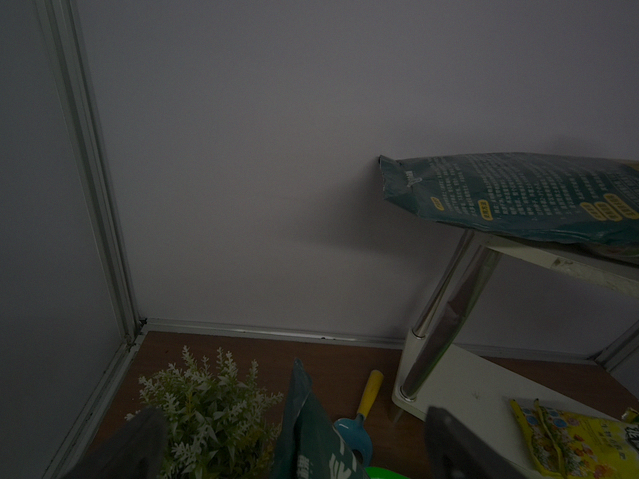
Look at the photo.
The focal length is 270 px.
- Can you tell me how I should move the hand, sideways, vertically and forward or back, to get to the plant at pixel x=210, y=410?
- left by 7.7 centimetres, down by 15.5 centimetres and forward by 10.6 centimetres
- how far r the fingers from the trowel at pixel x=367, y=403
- 43.3 centimetres
